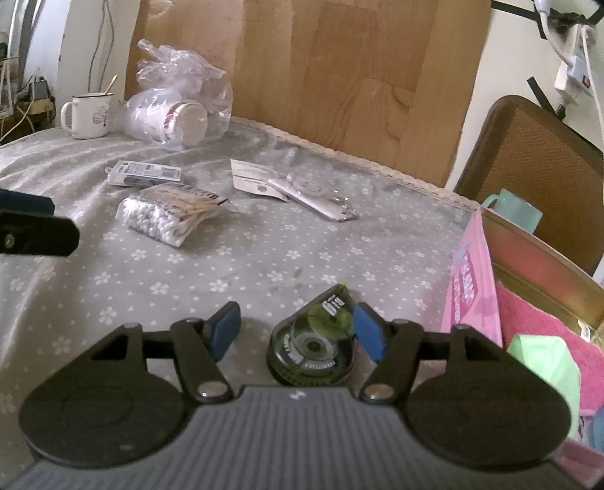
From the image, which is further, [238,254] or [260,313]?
[238,254]

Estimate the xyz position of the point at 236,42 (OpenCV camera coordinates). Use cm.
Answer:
(-10.7, -37.3, 41.8)

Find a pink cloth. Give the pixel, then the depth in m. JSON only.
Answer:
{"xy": [528, 320], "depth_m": 0.217}

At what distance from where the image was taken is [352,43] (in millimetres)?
357

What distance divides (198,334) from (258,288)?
0.350ft

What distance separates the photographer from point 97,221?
0.204 metres

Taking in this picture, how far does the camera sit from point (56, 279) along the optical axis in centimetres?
13.9

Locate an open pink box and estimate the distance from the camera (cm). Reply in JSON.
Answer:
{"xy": [468, 293], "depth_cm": 16.1}

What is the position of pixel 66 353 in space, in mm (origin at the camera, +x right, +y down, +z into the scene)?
(-121, 59, 104)

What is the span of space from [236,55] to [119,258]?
441 mm

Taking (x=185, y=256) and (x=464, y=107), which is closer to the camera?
(x=185, y=256)

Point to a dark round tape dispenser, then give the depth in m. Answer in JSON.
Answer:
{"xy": [313, 346], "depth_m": 0.123}

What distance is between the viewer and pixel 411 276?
246 millimetres

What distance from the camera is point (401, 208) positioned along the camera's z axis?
0.411 m

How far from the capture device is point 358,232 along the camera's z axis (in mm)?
302

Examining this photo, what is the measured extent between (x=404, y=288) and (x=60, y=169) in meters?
0.430

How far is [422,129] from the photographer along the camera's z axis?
1.265 feet

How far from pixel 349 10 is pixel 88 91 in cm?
73.7

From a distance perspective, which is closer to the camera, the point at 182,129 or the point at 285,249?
the point at 285,249

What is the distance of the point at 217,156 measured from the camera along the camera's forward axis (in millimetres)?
420
